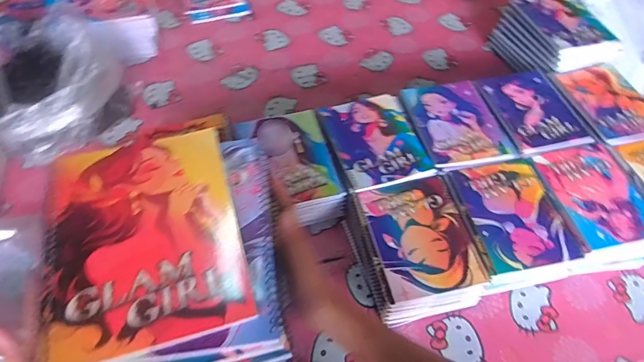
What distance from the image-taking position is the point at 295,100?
3.053 feet

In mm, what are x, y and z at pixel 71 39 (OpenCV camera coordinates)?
(-467, -264, 822)

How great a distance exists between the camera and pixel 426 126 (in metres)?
0.785

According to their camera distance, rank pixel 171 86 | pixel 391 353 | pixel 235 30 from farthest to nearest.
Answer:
pixel 235 30
pixel 171 86
pixel 391 353

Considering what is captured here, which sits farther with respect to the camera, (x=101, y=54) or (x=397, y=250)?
(x=101, y=54)

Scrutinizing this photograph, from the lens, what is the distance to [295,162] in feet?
2.416

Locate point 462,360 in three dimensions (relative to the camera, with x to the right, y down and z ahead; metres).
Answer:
(0.208, 0.265, 0.619)

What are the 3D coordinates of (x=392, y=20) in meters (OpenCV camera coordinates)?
(0.183, -0.417, 1.120)

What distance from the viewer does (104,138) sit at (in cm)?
85.8

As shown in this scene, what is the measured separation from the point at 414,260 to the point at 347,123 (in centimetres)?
28.8

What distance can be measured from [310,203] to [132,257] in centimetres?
37.2

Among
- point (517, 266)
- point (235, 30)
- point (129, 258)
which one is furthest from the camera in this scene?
point (235, 30)

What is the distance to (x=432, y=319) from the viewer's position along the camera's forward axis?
0.661 m

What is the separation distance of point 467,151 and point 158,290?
23.40 inches

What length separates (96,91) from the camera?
0.843 metres

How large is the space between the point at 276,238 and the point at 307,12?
892 millimetres

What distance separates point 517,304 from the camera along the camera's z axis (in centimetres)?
67.4

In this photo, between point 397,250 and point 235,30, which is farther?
point 235,30

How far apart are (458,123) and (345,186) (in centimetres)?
26.1

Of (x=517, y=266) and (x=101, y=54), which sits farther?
(x=101, y=54)

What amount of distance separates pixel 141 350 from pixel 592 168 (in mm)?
779

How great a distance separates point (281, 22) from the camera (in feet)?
3.684

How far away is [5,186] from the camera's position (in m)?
0.802
